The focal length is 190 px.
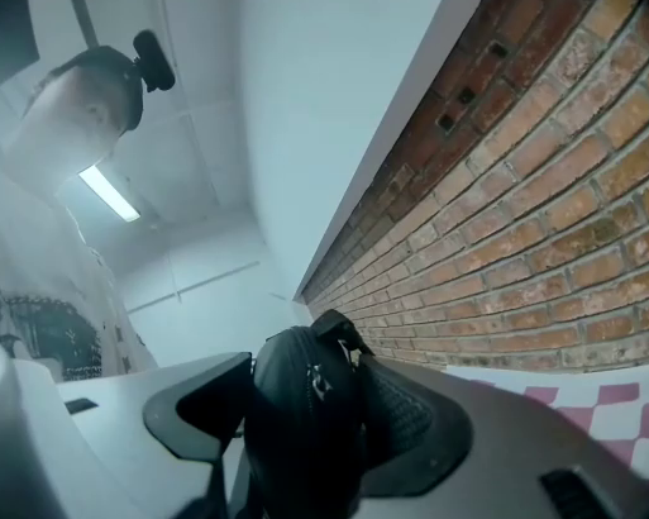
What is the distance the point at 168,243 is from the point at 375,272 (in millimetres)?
2709

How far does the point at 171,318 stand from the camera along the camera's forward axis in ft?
6.149

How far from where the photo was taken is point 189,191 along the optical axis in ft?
6.262

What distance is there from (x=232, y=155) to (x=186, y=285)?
5.497 ft

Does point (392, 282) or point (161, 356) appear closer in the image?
point (392, 282)

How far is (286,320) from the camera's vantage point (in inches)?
88.69

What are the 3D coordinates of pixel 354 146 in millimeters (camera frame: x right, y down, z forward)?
(82, -292, 455)

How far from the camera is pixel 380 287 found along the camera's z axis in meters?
0.840

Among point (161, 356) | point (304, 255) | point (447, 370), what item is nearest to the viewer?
point (447, 370)

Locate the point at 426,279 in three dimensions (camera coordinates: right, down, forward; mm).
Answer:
(332, 62, 584)

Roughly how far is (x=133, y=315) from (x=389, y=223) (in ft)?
9.826

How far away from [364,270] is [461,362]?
0.547 metres

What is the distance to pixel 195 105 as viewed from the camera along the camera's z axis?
1158 mm

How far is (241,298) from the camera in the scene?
2.197 meters

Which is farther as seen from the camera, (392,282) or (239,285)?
(239,285)

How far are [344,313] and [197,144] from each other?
205.7cm

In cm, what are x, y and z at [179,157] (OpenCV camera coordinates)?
(-144.2, -104.6, 148.8)

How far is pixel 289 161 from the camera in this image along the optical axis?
873 millimetres

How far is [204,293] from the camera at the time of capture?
208.9cm

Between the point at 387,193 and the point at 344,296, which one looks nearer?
the point at 387,193

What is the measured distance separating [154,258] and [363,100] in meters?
2.919

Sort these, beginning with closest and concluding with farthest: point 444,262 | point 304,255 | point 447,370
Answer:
point 444,262, point 447,370, point 304,255

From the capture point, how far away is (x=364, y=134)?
0.409 metres
